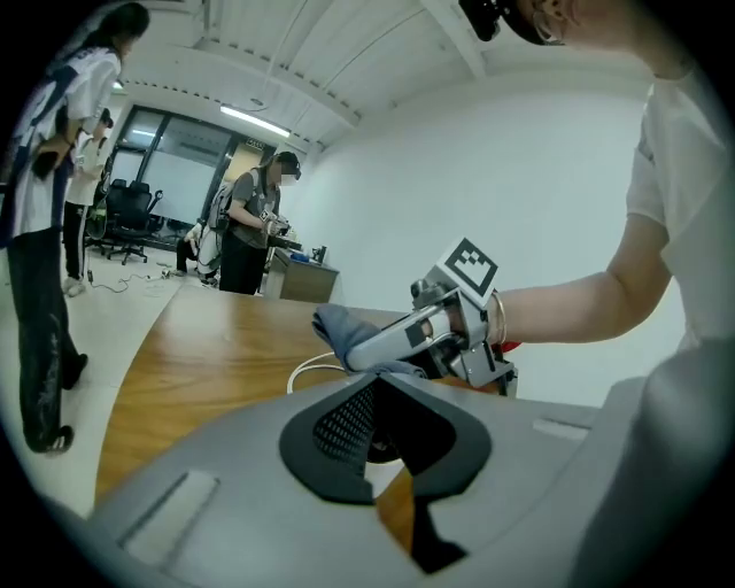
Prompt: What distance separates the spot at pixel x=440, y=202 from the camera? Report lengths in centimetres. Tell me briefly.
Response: The depth of the spot at pixel x=440, y=202 is 97.7 centimetres.

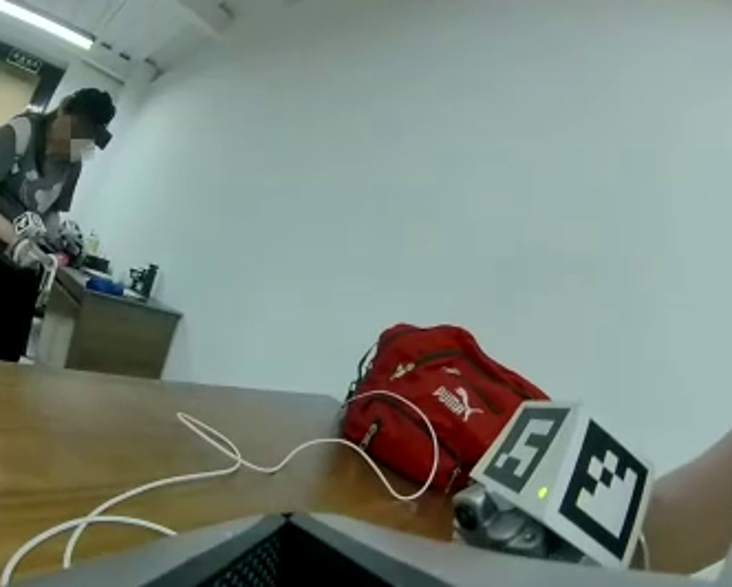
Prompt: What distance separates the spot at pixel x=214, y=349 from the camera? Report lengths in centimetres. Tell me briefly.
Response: The depth of the spot at pixel x=214, y=349 is 126.5 centimetres.

